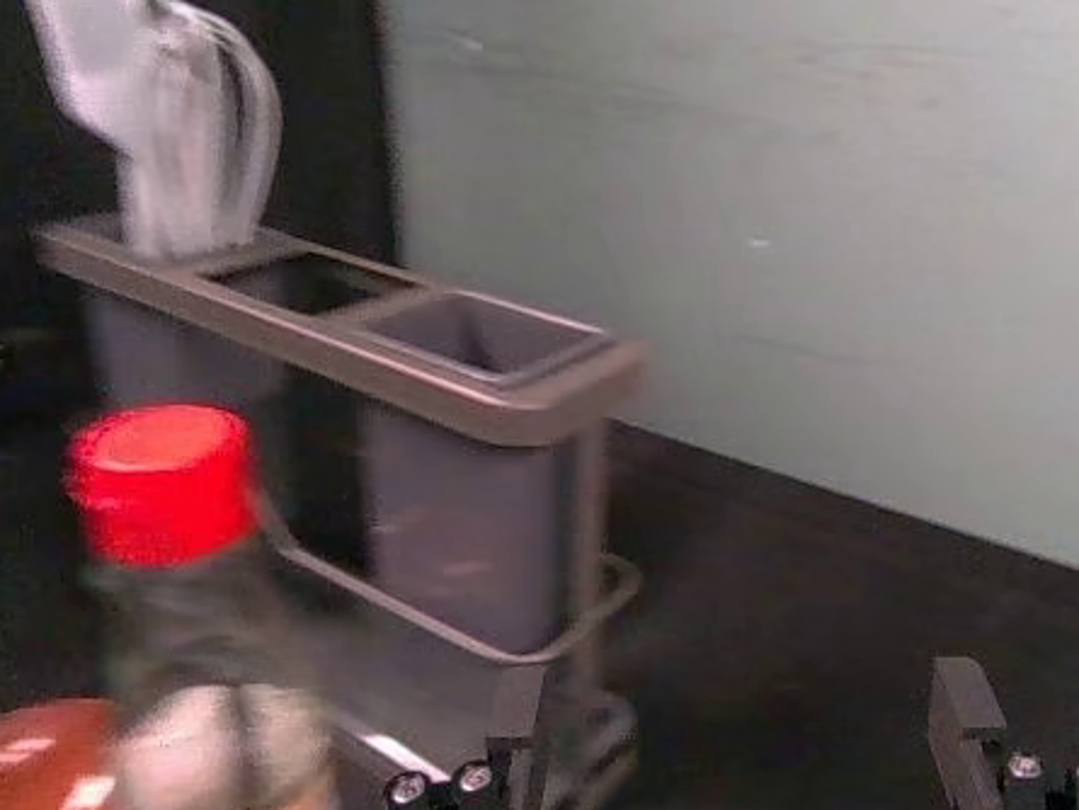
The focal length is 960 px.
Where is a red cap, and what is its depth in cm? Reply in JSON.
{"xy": [161, 474], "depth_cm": 18.3}
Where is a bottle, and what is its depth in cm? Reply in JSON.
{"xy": [221, 753], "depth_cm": 20.4}
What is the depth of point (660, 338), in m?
0.951
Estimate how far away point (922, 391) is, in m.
0.831
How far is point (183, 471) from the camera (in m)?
0.185
